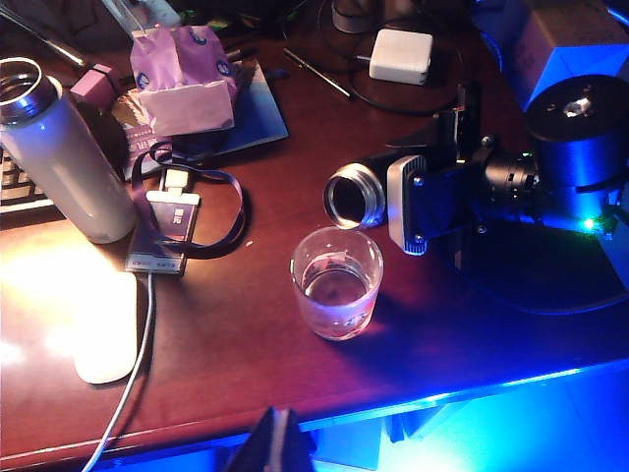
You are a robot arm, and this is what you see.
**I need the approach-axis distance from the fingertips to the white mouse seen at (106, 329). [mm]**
275 mm along the approach axis.

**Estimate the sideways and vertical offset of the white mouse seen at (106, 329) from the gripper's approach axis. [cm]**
It's 20.6 cm to the left and 21.4 cm down.

